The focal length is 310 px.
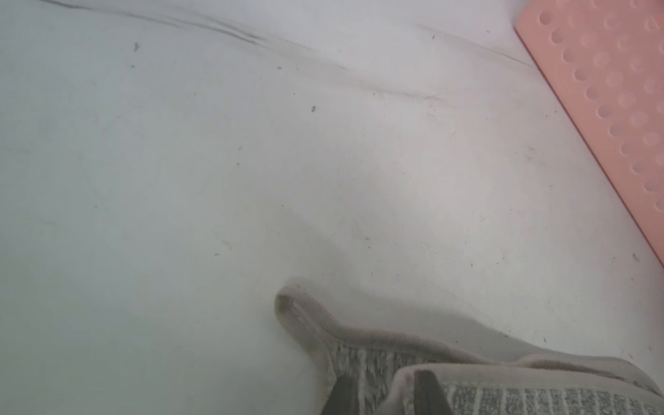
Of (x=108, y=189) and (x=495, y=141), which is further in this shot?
(x=495, y=141)

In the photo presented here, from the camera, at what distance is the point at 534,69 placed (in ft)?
0.692

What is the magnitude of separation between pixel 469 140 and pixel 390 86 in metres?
0.054

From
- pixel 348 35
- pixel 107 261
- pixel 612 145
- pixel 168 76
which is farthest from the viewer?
pixel 612 145

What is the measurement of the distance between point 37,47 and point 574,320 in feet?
0.880

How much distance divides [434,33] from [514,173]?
93mm

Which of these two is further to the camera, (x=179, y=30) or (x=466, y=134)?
(x=466, y=134)

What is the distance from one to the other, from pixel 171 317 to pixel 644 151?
0.889 feet

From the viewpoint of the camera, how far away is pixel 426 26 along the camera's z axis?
185mm

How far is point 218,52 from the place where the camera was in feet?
0.460

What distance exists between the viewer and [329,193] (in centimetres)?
14.0

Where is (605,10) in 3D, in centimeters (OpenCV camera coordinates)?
(16.3, -11.0, 16.9)

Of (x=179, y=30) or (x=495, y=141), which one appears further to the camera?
(x=495, y=141)

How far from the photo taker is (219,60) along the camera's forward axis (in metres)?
0.139

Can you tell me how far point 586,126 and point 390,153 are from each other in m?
0.160

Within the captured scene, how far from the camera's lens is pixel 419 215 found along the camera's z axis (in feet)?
0.496

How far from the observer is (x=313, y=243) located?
13.3 cm

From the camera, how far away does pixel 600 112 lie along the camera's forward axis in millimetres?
192

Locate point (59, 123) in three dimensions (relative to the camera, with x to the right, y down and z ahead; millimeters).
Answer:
(-90, -26, 116)

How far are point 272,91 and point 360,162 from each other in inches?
1.94

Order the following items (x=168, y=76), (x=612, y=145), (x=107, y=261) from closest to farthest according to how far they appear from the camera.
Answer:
(x=107, y=261) → (x=168, y=76) → (x=612, y=145)

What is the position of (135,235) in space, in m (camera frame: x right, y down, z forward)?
(-0.065, 0.009, 0.115)

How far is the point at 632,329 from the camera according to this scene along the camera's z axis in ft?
0.587
